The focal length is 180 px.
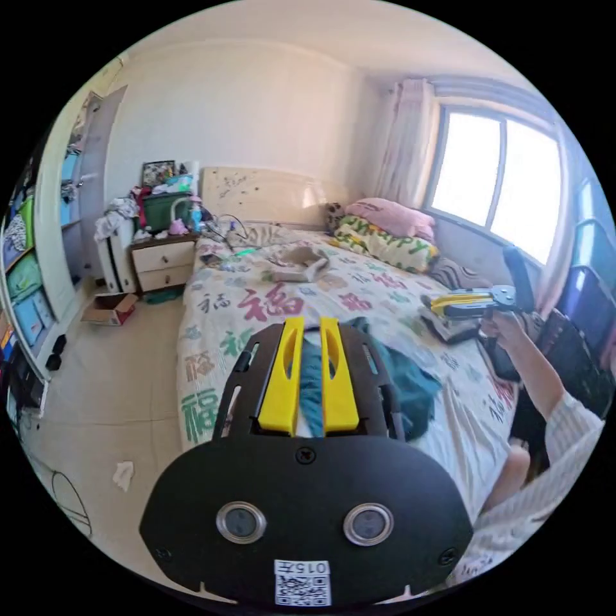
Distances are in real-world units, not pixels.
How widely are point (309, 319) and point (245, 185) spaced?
5.436ft

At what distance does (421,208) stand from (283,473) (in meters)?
2.293

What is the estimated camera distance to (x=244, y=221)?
157.0 centimetres

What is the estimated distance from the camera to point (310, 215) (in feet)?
6.131

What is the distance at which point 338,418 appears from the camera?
0.062 meters

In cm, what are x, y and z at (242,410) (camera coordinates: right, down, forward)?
(-2.8, 3.9, 6.3)

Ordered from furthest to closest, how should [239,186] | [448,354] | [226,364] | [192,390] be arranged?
[239,186], [448,354], [226,364], [192,390]

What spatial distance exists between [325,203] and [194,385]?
2168 millimetres

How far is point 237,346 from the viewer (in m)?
0.416

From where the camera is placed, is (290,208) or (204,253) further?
(290,208)

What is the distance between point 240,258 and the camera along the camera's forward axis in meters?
0.911

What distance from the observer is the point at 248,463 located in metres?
0.042

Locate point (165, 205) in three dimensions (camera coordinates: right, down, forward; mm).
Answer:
(-1116, -827, 951)

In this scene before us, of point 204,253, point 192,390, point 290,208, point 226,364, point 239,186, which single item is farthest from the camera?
point 290,208

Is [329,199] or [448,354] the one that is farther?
[329,199]

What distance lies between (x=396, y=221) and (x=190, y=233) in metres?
1.661

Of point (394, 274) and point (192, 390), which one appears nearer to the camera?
point (192, 390)

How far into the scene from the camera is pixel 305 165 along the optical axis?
1569 millimetres

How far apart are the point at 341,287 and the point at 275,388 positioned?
712 mm

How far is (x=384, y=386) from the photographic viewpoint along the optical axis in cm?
7.4

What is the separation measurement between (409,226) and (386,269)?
0.517 m

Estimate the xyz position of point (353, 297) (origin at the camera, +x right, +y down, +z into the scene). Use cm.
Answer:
(16.7, -6.6, 70.3)

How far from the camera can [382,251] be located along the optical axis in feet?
4.287
